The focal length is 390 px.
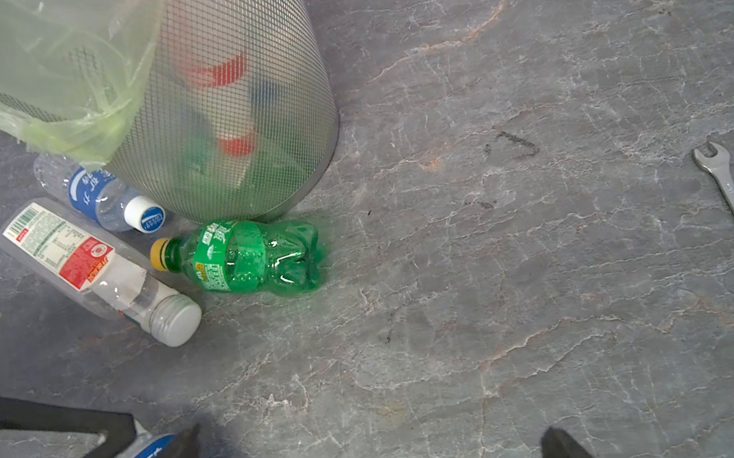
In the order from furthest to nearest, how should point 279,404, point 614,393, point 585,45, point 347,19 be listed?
point 347,19 → point 585,45 → point 279,404 → point 614,393

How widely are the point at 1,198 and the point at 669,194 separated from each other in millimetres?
750

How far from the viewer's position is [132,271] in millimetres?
358

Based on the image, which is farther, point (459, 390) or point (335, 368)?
point (335, 368)

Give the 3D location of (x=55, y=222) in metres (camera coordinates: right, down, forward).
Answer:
(-0.295, -0.006, 0.372)

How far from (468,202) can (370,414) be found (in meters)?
0.192

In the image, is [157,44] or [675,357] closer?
[157,44]

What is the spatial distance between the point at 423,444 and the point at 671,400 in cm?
17.4

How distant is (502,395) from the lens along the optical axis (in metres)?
0.293

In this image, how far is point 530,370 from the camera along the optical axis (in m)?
0.296

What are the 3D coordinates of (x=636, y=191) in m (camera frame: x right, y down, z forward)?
(0.231, -0.030, 0.335)

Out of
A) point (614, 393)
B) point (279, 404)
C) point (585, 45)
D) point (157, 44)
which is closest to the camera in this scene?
point (157, 44)

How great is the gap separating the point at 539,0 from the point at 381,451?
0.466 meters

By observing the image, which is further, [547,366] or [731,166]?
[731,166]

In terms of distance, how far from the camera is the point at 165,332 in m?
0.338

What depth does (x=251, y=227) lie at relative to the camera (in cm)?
33.9

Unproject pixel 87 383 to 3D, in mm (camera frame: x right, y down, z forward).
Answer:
(-266, 137, 373)

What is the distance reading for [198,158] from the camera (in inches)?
11.98

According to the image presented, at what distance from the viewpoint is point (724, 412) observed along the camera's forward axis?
261 millimetres

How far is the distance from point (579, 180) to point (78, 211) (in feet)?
1.609

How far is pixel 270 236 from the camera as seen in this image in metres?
0.329

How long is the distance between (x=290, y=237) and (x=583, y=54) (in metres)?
0.344

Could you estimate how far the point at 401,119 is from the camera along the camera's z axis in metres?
0.421
